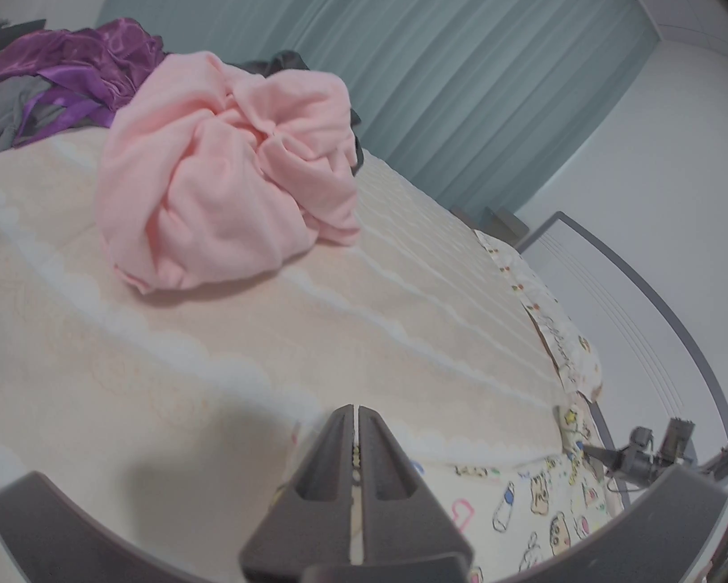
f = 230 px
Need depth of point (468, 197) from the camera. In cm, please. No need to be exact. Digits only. 134
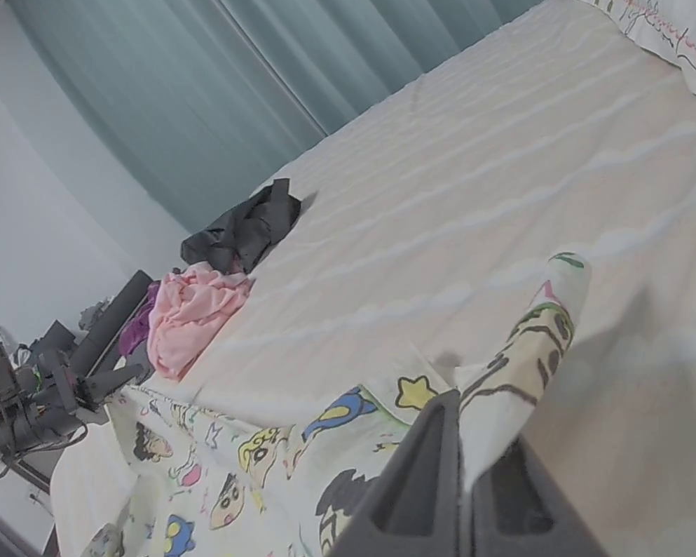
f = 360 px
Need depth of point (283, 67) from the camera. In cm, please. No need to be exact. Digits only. 148
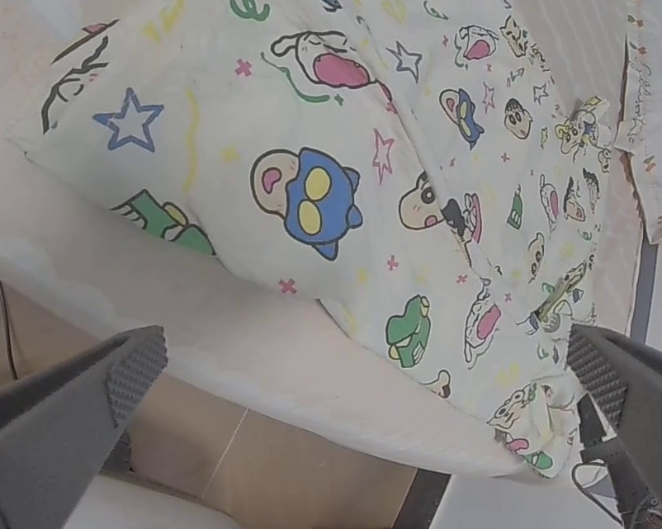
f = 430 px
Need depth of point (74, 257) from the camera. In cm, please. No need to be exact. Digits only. 15
